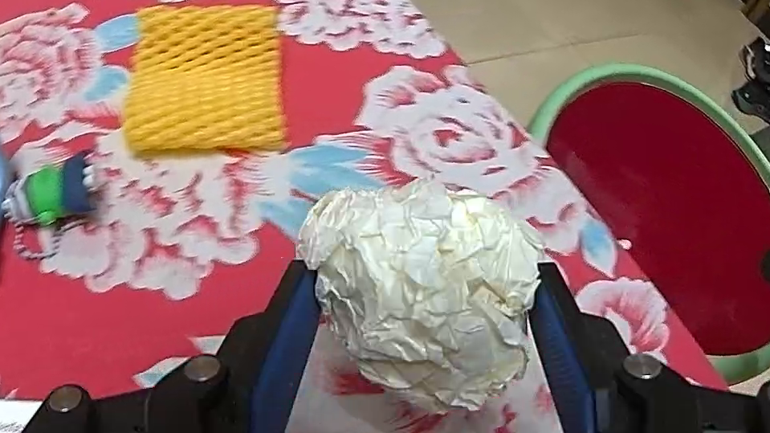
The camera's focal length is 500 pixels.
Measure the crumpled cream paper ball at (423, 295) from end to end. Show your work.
Physical size: about 4.8 cm
Edge pixels: (316, 283), (529, 308)
Size in pixels = sqrt((529 - 316)^2 + (308 - 283)^2) = 214 px
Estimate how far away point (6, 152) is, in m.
0.177
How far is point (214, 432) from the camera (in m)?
0.061
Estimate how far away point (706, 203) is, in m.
0.403
